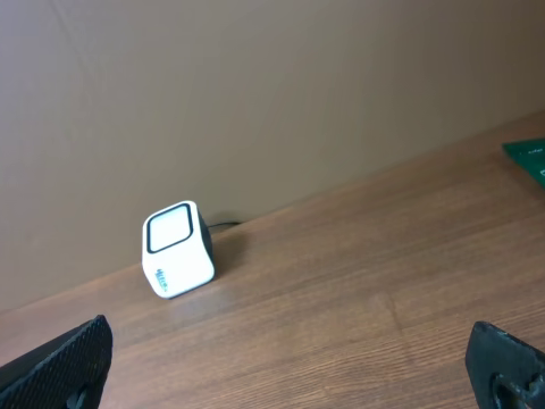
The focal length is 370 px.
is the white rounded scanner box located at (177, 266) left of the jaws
yes
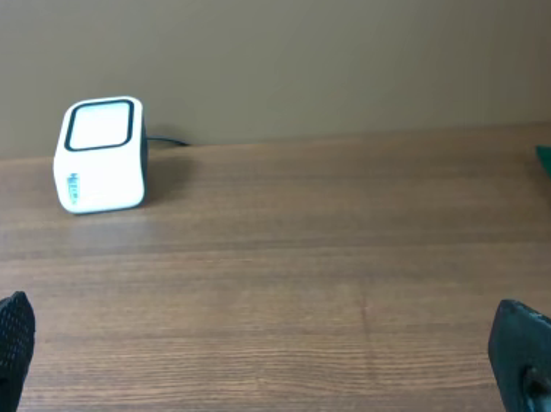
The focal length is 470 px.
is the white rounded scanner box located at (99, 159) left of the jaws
yes
